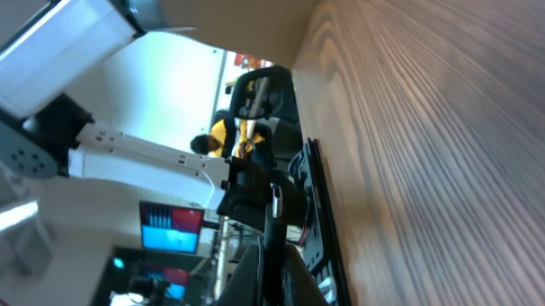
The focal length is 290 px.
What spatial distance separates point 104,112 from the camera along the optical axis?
8.755ft

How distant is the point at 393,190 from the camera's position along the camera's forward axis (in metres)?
0.31

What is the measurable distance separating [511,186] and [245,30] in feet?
2.42

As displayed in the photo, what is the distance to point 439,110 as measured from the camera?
0.865 ft

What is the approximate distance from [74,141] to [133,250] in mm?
3698

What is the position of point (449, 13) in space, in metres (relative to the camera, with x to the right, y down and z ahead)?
(0.169, -0.133, 0.274)

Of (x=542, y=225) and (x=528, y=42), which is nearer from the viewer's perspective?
(x=542, y=225)

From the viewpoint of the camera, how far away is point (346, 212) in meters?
0.40

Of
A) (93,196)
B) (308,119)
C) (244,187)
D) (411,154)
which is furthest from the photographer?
(93,196)

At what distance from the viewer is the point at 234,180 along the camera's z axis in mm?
414

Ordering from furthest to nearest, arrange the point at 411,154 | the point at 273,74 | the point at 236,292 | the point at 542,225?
the point at 273,74
the point at 411,154
the point at 542,225
the point at 236,292

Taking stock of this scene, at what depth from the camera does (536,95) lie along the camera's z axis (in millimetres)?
185

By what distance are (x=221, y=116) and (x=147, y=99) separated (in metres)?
0.68

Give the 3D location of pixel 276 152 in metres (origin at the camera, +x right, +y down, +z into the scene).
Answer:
(0.038, -0.008, 2.622)

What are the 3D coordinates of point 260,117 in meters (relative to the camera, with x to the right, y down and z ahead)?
(-0.082, -0.247, 2.011)

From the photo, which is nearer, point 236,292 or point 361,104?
point 236,292

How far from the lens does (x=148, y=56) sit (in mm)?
2344

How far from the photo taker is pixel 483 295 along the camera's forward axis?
0.637ft

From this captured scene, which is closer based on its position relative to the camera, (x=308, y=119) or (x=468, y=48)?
(x=468, y=48)

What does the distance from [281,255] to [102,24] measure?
0.27 m

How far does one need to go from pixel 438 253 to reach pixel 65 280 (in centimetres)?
409.1

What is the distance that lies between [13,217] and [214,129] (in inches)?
86.54

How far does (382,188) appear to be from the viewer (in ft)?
1.07
